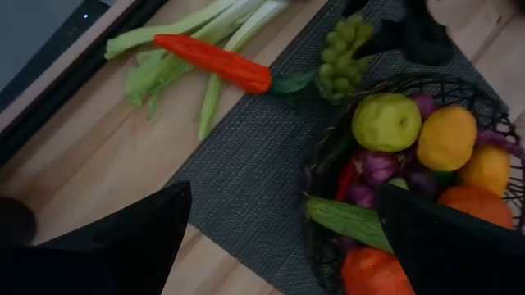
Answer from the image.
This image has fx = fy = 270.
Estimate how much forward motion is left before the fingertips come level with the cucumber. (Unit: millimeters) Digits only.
159

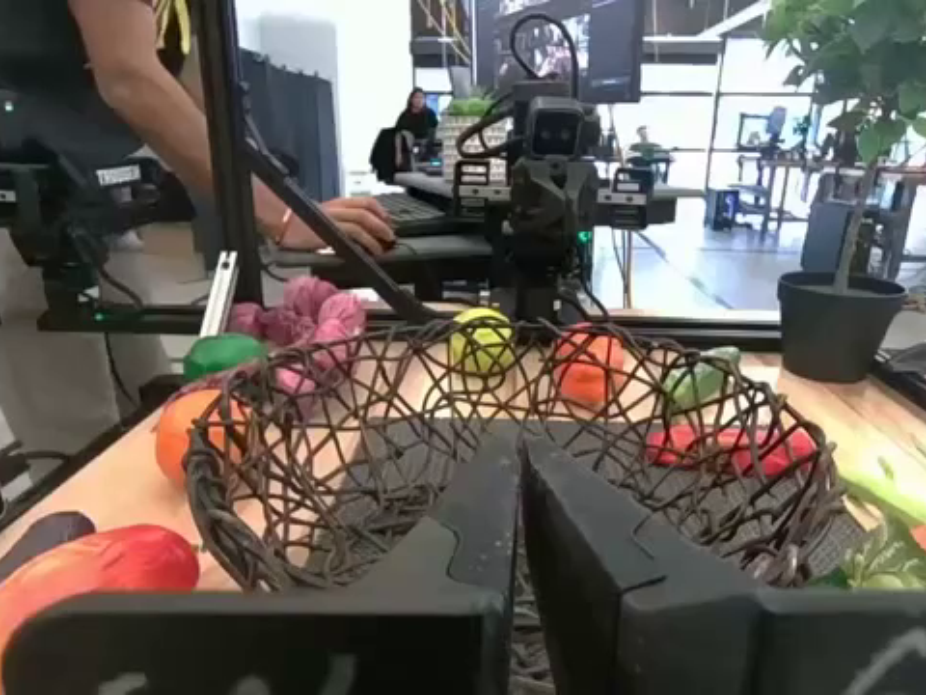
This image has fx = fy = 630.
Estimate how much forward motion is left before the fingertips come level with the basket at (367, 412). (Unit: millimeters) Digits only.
318

